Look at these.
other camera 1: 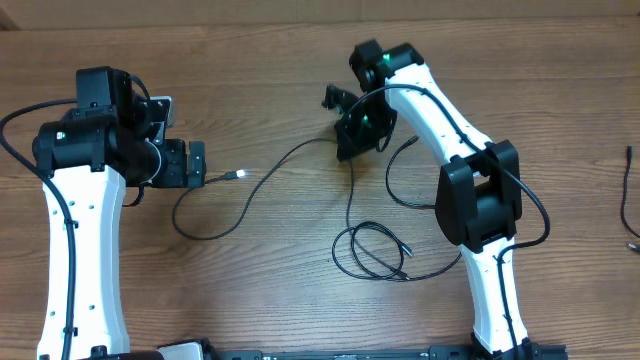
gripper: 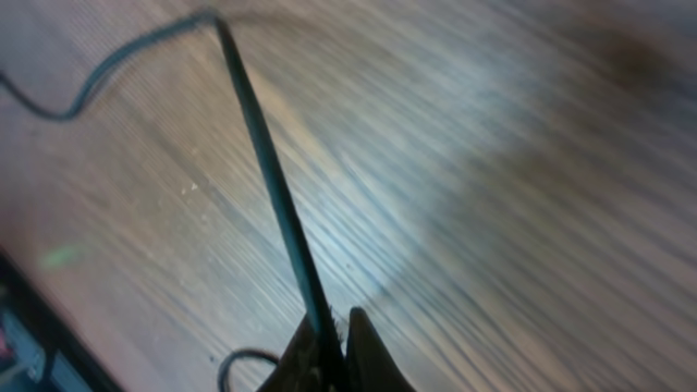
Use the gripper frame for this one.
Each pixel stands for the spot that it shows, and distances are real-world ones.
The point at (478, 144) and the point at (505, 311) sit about 2.8 inches from each other.
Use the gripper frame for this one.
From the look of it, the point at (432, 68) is 5.1 inches from the camera.
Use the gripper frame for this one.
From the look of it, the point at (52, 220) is 12.0 inches from the camera.
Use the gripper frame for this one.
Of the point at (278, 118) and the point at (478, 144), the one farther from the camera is the point at (278, 118).
